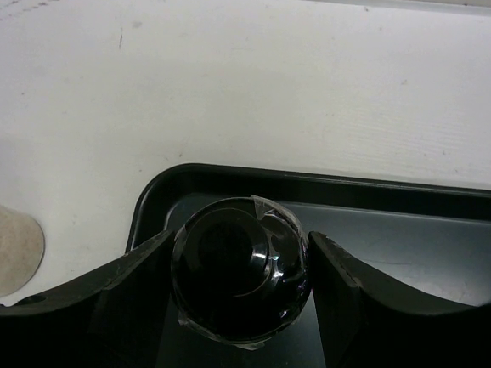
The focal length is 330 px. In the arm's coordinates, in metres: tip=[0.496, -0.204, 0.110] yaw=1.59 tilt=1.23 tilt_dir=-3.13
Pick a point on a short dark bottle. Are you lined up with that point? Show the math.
Short dark bottle: pixel (239, 274)
Where the gripper would land if lowered vertically: (241, 239)
Error right in the picture ≈ 0.001 m
Error up in the picture ≈ -0.020 m
Picture right, in the arm's axes = (cos(yaw), sin(yaw)) = (cos(1.59), sin(1.59)) = (-0.019, 1.000)
Picture up, in the arm's axes = (-sin(yaw), cos(yaw)) = (-1.000, -0.019)
Move = error right · picture right + error up · picture up = 0.001 · (-0.019, 1.000) + (-0.020) · (-1.000, -0.019) = (0.020, 0.001) m
New position = tip + move = (0.496, -0.204) + (0.020, 0.001) = (0.516, -0.203) m
Length of the move = √(0.020² + 0.001²) = 0.02002 m
Lined up (within 0.02 m)? 0.02002 ≥ 0.02, so no
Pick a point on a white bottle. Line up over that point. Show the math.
White bottle: pixel (15, 240)
Where the gripper would land if lowered vertically: (241, 239)
Error right in the picture ≈ -0.155 m
Error up in the picture ≈ 0.017 m
Picture right, in the arm's axes = (cos(yaw), sin(yaw)) = (cos(1.59), sin(1.59)) = (-0.019, 1.000)
Picture up, in the arm's axes = (-sin(yaw), cos(yaw)) = (-1.000, -0.019)
Move = error right · picture right + error up · picture up = -0.155 · (-0.019, 1.000) + 0.017 · (-1.000, -0.019) = (-0.014, -0.155) m
New position = tip + move = (0.496, -0.204) + (-0.014, -0.155) = (0.482, -0.359) m
Length of the move = √((-0.014)² + (-0.155)²) = 0.156 m
Lined up already (within 0.02 m)? 0.156 ≥ 0.02, so no
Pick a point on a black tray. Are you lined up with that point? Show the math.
Black tray: pixel (454, 242)
Where the gripper would land if lowered vertically: (241, 239)
Error right in the picture ≈ 0.148 m
Error up in the picture ≈ 0.017 m
Picture right, in the arm's axes = (cos(yaw), sin(yaw)) = (cos(1.59), sin(1.59)) = (-0.019, 1.000)
Picture up, in the arm's axes = (-sin(yaw), cos(yaw)) = (-1.000, -0.019)
Move = error right · picture right + error up · picture up = 0.148 · (-0.019, 1.000) + 0.017 · (-1.000, -0.019) = (-0.020, 0.148) m
New position = tip + move = (0.496, -0.204) + (-0.020, 0.148) = (0.476, -0.056) m
Length of the move = √((-0.020)² + 0.148²) = 0.149 m
Lined up (within 0.02 m)? 0.149 ≥ 0.02, so no
